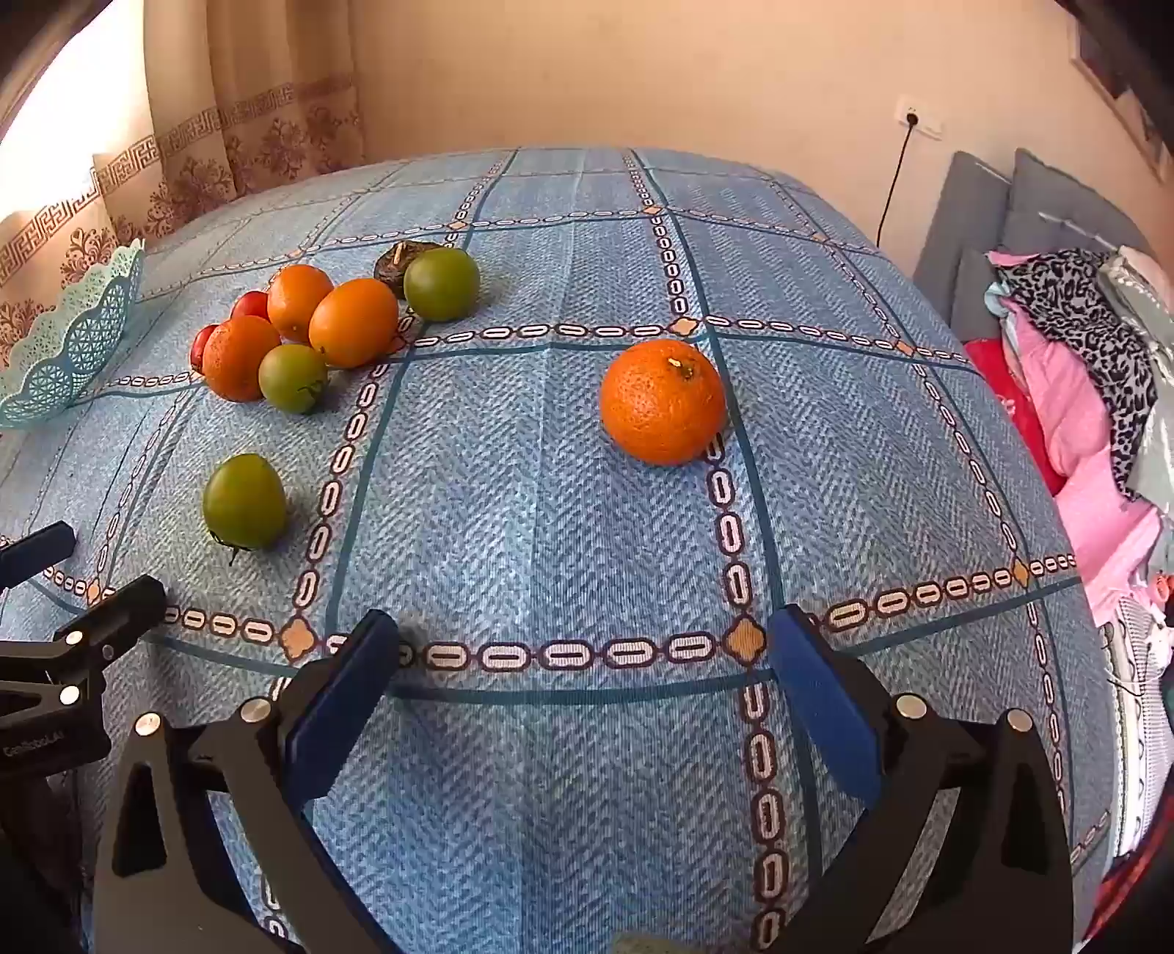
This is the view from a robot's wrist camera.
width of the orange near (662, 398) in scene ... 0.04 m
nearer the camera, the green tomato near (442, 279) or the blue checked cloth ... the blue checked cloth
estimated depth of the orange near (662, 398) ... 0.12 m
